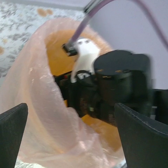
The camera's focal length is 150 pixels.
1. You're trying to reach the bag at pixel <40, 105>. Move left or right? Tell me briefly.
The answer is left.
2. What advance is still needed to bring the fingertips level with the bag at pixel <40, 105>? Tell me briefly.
2.2 cm from the fingertips.
